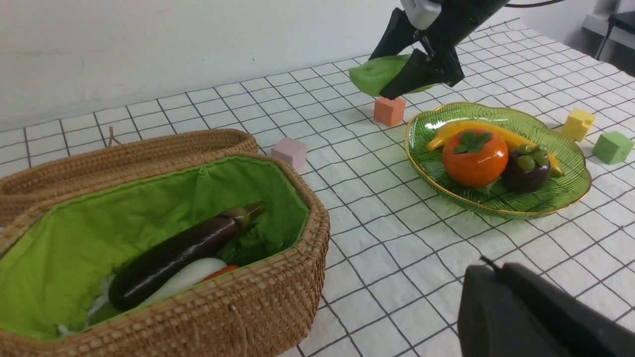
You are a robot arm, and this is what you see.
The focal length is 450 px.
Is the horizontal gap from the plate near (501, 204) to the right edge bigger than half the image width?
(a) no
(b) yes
a
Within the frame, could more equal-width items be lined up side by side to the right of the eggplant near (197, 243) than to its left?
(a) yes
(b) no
a
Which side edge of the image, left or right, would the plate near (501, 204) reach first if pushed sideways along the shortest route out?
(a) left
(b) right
b
